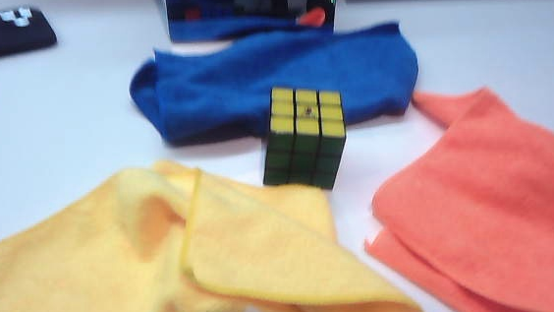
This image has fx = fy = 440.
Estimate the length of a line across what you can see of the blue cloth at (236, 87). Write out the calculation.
Actual span: about 29.5 cm
Edge pixels: (135, 101), (416, 64)
Span in the image = sqrt((416 - 135)^2 + (101 - 64)^2) = 283 px
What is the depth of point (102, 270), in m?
0.281
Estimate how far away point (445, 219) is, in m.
0.330
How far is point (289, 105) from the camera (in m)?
0.340
